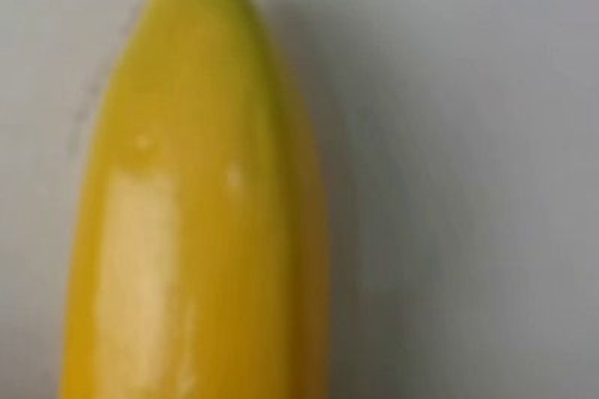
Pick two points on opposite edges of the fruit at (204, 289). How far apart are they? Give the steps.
Real size ≈ 3.4 cm
Edges: (71, 277), (327, 301)
Apparent size = √((327 - 71)² + (301 - 277)²) = 257 px
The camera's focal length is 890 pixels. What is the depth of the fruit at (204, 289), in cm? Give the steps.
Depth = focal length × real size / apparent size = 890 × 3.4 / 257 = 11.8 cm
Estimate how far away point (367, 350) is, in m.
0.14
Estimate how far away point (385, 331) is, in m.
0.14
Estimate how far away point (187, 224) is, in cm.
10.8
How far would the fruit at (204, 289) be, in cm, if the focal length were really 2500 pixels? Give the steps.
Depth = focal length × real size / apparent size = 2500 × 3.4 / 257 = 33.1 cm
